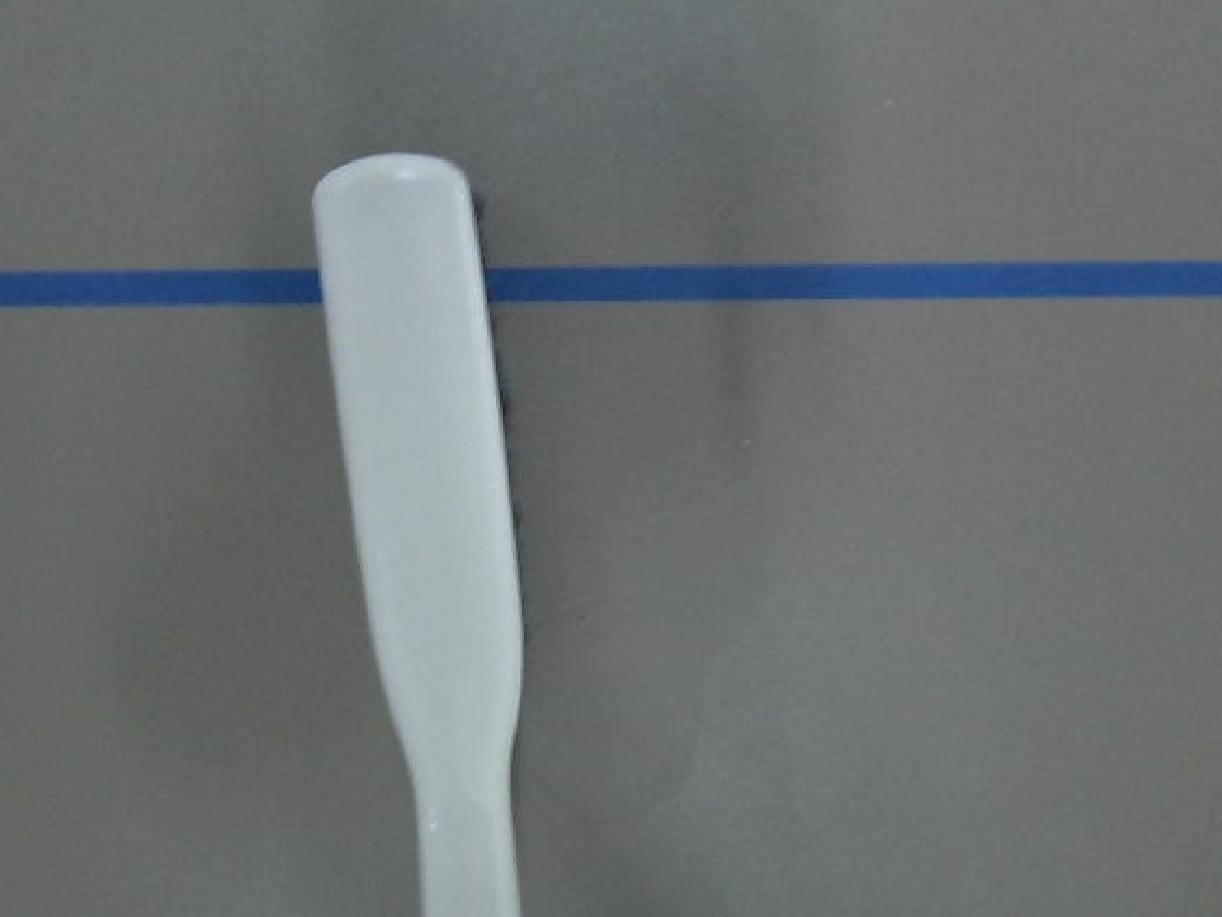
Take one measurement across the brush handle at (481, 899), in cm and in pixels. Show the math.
Physical size ≈ 2.8 cm
Edges: (423, 903), (516, 897)
Size in the image = sqrt((516 - 423)^2 + (903 - 897)^2) = 93 px
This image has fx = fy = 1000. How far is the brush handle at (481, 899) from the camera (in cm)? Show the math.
Depth = focal length * physical size / size in the image = 1000 * 2.8 / 93 = 30.1 cm
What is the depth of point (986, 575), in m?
0.300
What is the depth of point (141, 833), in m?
0.312
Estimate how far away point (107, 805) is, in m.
0.311
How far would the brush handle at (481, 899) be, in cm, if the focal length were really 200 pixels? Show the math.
Depth = focal length * physical size / size in the image = 200 * 2.8 / 93 = 6.0 cm
